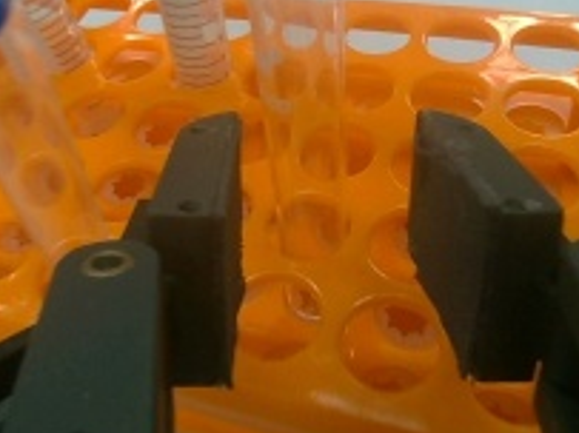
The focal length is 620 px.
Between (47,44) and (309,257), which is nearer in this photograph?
(309,257)

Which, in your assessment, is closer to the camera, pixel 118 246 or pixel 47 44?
pixel 118 246

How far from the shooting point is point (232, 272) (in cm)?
8.3

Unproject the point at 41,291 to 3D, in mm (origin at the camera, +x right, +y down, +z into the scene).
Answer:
(-52, 16, 131)

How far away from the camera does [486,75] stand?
154 millimetres

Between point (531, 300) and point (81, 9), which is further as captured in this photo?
point (81, 9)

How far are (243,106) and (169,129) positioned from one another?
0.067 ft

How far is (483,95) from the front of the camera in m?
0.152

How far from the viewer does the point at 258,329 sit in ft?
0.393

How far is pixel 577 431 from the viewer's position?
2.89 inches

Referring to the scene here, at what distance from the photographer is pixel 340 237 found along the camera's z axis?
129 mm

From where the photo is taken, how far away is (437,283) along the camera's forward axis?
0.093 metres

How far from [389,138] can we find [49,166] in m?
0.077

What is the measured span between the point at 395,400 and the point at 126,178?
0.082 meters

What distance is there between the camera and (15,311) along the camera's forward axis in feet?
0.415

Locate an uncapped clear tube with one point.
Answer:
(292, 44)

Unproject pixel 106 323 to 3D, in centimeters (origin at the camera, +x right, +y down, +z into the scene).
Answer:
(-1.8, 1.1, 6.3)
